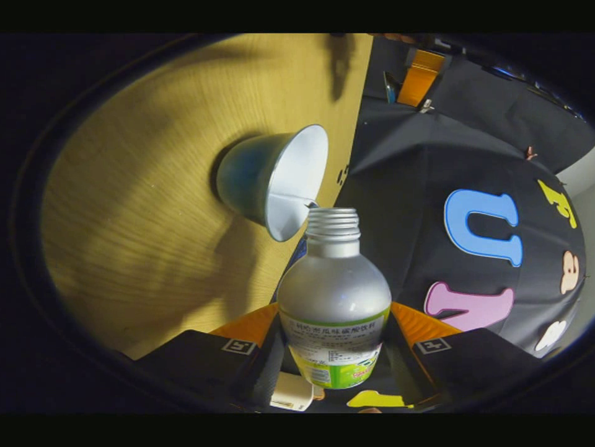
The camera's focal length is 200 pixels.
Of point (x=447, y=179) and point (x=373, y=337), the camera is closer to point (x=373, y=337).
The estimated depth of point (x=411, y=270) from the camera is 43.3 cm.
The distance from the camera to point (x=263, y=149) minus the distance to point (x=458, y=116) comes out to -25.7 cm.
